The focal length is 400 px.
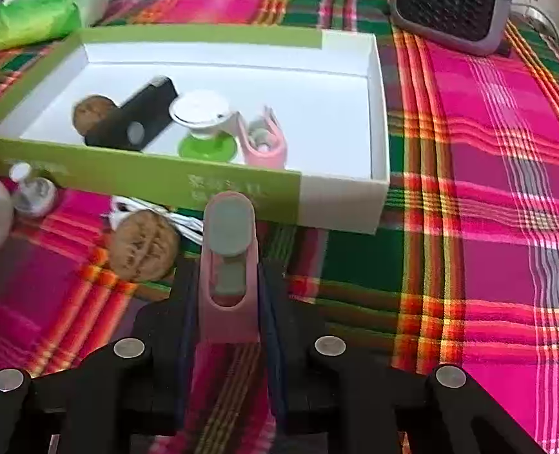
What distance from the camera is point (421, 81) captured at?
27.9 cm

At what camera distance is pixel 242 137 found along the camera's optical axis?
0.676 feet

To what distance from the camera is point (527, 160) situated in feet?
0.729

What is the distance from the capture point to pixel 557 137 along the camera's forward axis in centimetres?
24.0

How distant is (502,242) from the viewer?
0.597 ft

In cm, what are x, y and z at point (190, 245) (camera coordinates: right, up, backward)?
(-4.0, -0.9, -17.8)

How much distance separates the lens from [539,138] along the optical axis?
0.238 meters

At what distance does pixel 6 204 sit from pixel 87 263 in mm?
49

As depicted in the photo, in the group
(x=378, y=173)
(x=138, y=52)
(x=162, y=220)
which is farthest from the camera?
(x=138, y=52)

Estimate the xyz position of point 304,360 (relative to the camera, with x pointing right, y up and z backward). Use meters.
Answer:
(0.006, -0.028, -0.081)

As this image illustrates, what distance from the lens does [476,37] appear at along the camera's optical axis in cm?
29.3

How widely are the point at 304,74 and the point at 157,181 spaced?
0.152 m

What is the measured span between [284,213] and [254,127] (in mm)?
58

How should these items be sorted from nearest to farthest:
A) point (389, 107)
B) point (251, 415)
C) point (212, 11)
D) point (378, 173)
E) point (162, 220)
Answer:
point (251, 415), point (162, 220), point (378, 173), point (389, 107), point (212, 11)

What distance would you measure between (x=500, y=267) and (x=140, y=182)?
0.182 metres

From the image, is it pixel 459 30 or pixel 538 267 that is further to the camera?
pixel 459 30

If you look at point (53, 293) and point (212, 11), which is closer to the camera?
point (53, 293)

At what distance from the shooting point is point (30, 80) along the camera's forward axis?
230 mm

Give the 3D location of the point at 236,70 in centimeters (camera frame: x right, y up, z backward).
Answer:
(-3.1, 11.6, -27.9)

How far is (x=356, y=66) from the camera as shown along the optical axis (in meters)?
0.268

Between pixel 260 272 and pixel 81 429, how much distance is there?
67 millimetres

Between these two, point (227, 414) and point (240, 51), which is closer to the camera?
point (227, 414)

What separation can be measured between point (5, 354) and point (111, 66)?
0.249 meters
